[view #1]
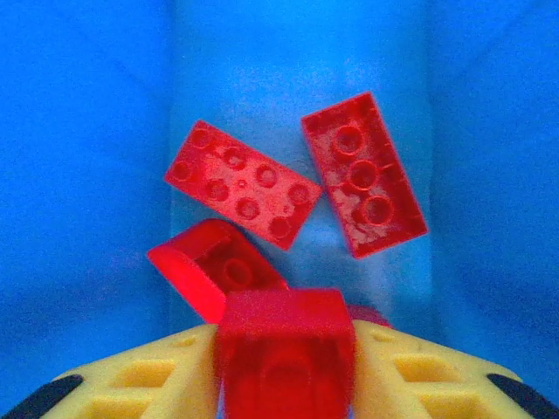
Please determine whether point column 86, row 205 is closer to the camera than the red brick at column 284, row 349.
nope
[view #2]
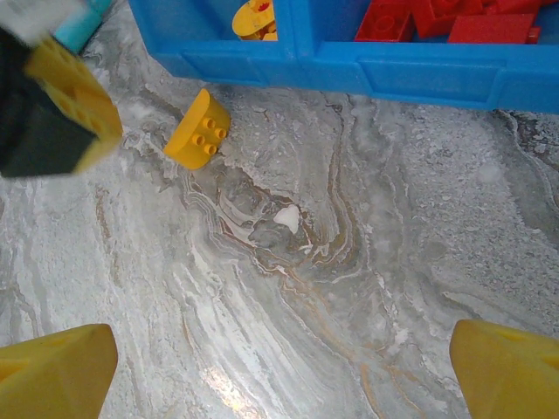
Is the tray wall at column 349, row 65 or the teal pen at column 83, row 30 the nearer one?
tray wall
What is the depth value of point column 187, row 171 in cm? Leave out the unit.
30.3
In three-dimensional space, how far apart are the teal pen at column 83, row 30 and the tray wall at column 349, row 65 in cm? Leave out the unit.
43.0
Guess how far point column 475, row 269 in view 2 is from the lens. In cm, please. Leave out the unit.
18.3
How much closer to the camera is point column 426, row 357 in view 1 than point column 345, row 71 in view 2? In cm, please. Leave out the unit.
13.6
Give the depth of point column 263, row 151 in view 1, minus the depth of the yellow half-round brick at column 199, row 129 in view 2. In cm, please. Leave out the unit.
-10.6
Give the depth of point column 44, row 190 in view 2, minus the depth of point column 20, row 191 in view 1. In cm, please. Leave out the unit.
31.2
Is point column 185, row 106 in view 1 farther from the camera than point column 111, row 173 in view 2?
nope
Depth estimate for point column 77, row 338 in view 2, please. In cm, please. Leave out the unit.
8.0
